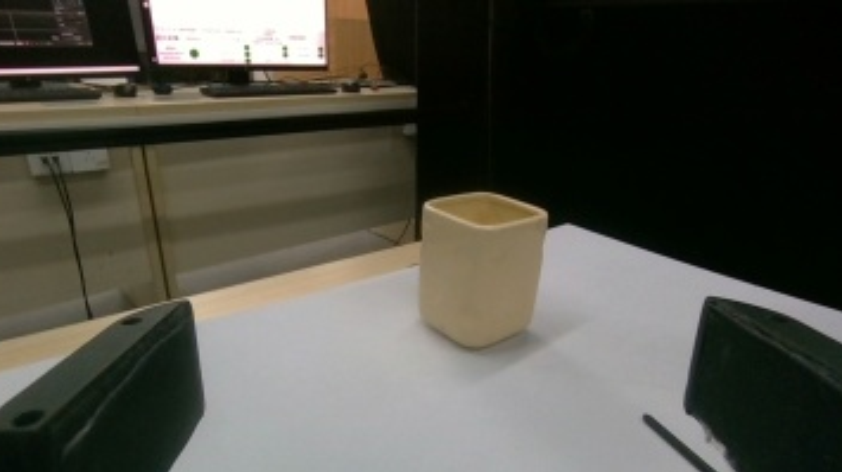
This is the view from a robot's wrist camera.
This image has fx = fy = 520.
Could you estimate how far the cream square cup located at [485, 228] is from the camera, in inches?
about 14.9 in
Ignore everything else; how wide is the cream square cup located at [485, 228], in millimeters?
about 98 mm
